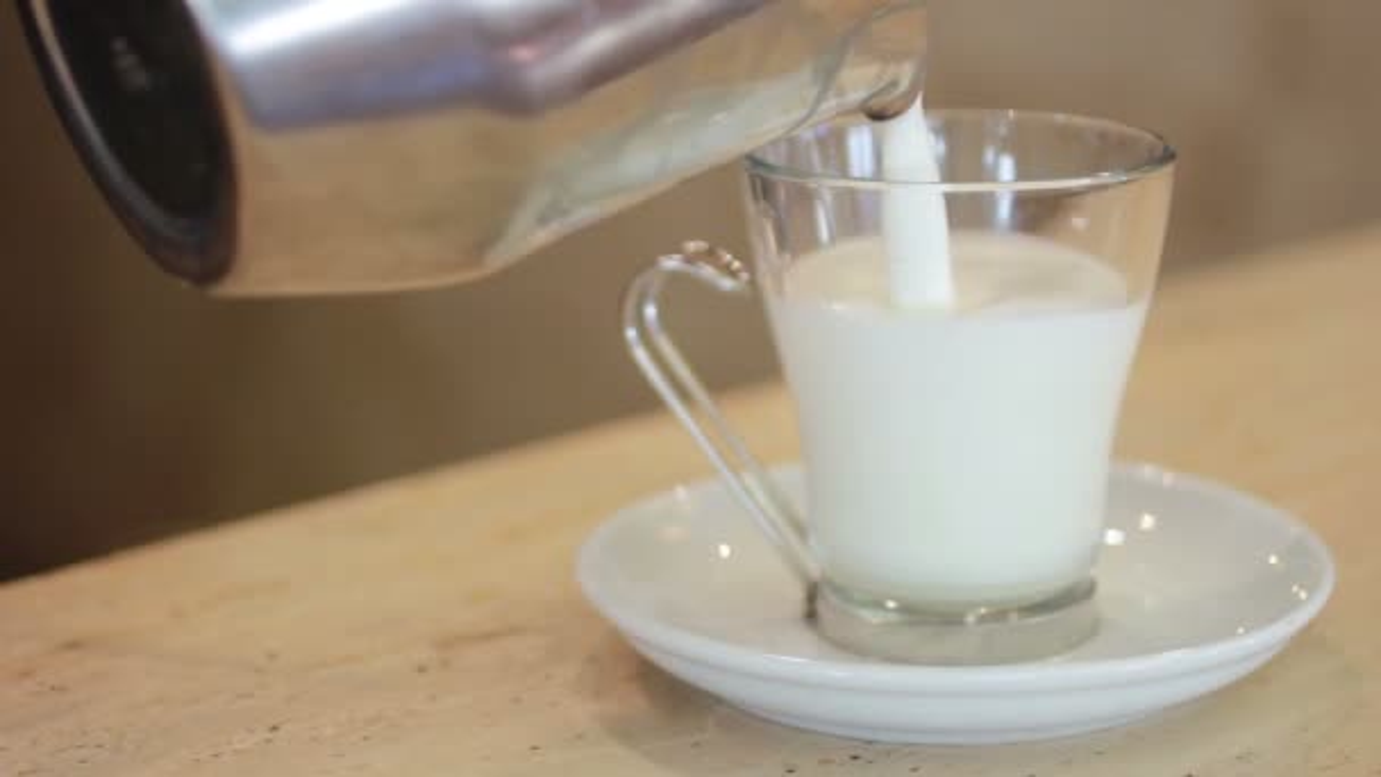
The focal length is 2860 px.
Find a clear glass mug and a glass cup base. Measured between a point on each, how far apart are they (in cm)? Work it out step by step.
Clear glass mug: at (936, 382), depth: about 52.8 cm
Glass cup base: at (957, 628), depth: about 54.4 cm
Gap across the image: about 4.7 cm
Depth gap = 54.4 - 52.8 = 1.6 cm
Distance = sqrt(gap across the image^2 + depth gap^2) = sqrt(4.7^2 + 1.6^2) = 5.0 cm
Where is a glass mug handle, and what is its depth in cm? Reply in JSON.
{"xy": [700, 400], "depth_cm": 57.6}
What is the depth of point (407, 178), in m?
0.441
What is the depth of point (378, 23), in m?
0.431
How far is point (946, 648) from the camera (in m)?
0.541
